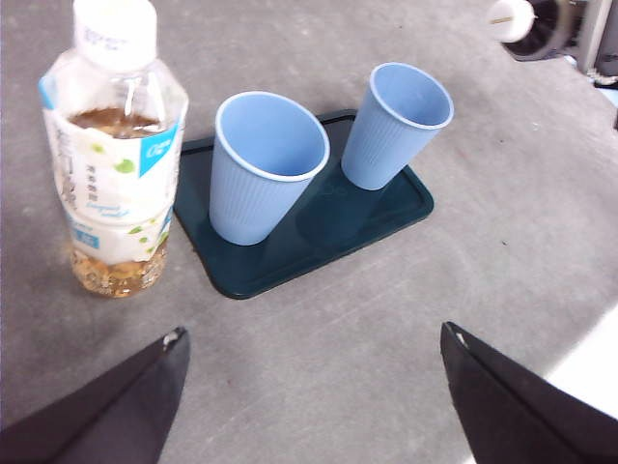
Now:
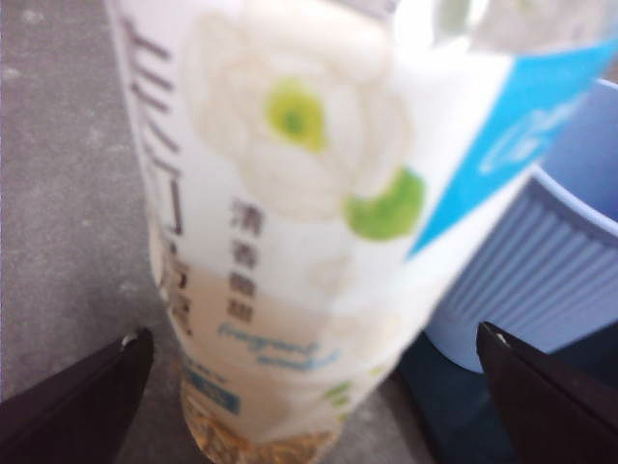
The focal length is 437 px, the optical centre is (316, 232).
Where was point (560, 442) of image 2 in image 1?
on the gripper
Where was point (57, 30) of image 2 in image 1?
out of view
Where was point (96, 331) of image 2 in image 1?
[12, 231]
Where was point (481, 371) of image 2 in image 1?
[241, 244]
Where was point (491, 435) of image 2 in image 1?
[242, 272]
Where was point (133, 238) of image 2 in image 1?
[27, 177]
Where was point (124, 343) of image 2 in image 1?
on the gripper
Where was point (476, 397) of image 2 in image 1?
[237, 257]
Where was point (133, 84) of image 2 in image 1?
[63, 137]
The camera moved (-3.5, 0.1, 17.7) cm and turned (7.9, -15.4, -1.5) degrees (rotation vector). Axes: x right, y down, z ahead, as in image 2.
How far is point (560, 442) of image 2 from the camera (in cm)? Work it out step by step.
Match in image 1: it moves with the camera, so can't triangulate
Depth ~ 8.7 cm
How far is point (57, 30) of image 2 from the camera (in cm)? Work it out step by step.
Match in image 1: out of view, so can't triangulate
Depth ~ 30.4 cm
